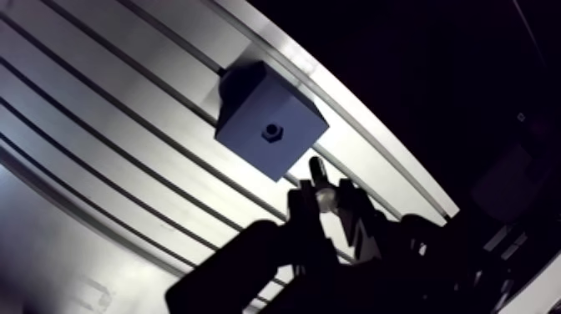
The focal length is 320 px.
### I'd like the distance from the camera to the surface at <380, 149>. Use centimetres.
Approximately 38.6 cm.

### Work out how far the surface at <93, 44> is from the camera's viewpoint. Use centimetres.
Approximately 29.5 cm.

### checking depth order, the surface at <207, 162> or the surface at <157, 30> nearer the camera?
The surface at <157, 30>.

### distance from camera to the surface at <247, 149> in centimetres?
Approximately 28.8 cm.

